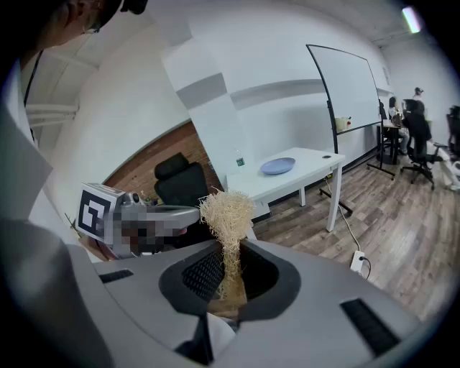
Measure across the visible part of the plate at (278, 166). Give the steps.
Real size ~ 25.7 cm
Edges: (260, 171), (295, 162)
Apparent size = sqrt((295 - 260)**2 + (171 - 162)**2) = 36 px
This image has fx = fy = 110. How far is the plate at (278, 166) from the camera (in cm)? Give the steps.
Distance = focal length * real size / apparent size = 110 * 25.7 / 36 = 78.5 cm
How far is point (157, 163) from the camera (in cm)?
117.4
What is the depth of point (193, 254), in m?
0.069
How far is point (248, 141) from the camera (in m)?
1.075
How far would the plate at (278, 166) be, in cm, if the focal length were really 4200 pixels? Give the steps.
Distance = focal length * real size / apparent size = 4200 * 25.7 / 36 = 2998.3 cm
